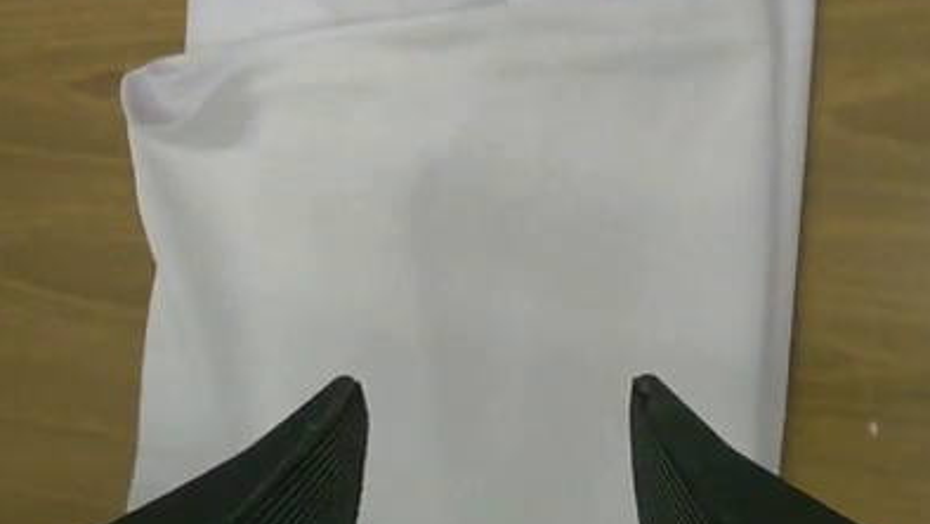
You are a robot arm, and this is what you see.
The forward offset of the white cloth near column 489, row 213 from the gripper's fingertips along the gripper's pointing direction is 5.4 in.
